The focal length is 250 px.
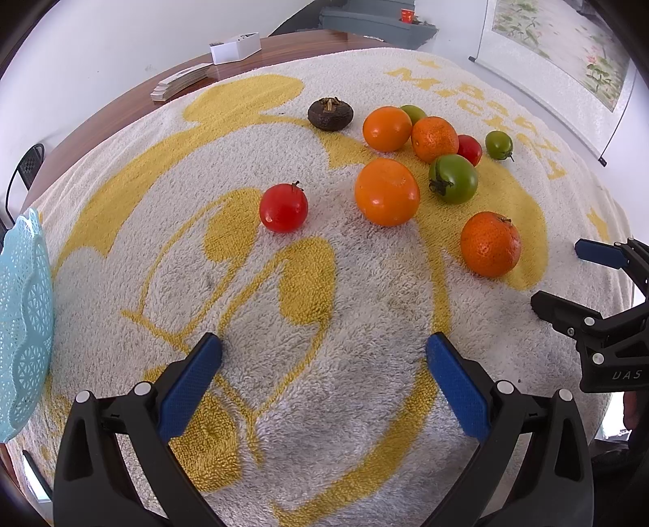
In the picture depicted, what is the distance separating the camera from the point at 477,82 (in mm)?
305

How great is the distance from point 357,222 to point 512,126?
0.990ft

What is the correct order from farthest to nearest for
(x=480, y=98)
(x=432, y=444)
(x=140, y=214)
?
(x=480, y=98), (x=140, y=214), (x=432, y=444)

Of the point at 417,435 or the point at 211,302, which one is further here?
the point at 211,302

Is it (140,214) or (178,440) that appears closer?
(178,440)

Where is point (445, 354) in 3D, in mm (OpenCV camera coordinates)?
(51, 36, 89)

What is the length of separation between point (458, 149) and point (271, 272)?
6.55 inches

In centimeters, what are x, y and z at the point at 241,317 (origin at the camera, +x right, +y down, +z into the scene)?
(-4.0, 2.5, 11.8)

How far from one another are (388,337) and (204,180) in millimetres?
166

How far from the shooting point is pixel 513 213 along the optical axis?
0.15 meters

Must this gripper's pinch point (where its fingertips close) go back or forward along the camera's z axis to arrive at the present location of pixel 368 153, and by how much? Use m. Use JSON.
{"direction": "forward", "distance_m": 0.045}

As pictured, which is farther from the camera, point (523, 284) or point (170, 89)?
point (170, 89)

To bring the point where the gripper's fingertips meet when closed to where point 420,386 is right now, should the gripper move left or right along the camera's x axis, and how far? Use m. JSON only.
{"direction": "right", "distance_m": 0.046}

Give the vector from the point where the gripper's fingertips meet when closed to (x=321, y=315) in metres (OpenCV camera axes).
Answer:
(0.000, -0.011, -0.013)

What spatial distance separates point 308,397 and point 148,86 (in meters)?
0.69

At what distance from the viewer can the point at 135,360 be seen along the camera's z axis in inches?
4.13

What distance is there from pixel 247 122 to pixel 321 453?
259mm

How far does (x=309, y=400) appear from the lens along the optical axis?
0.10m

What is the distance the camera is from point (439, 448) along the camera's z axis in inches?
3.26

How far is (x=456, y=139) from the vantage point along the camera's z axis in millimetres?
147

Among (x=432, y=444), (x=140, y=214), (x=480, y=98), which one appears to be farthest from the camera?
(x=480, y=98)

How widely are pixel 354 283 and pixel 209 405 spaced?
0.309 feet

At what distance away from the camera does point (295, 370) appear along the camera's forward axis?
4.14 inches

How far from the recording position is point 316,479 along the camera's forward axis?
0.08 meters

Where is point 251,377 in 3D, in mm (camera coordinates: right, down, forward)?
(-32, 51, 104)

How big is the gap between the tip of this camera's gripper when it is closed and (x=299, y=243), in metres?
0.05

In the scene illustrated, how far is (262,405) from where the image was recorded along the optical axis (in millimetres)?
97
